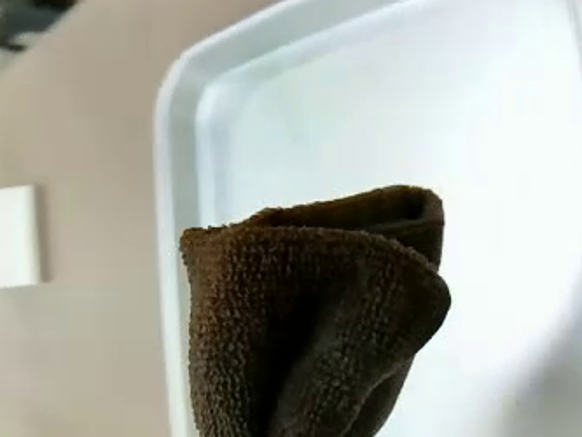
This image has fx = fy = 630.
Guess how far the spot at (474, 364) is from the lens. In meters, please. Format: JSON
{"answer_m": 0.296}

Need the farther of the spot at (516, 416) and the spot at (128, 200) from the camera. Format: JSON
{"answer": "spot at (128, 200)"}

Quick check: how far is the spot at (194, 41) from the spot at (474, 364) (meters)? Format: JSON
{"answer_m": 0.300}

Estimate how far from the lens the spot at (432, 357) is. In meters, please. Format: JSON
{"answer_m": 0.313}

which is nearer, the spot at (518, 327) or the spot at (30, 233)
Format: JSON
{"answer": "spot at (518, 327)"}

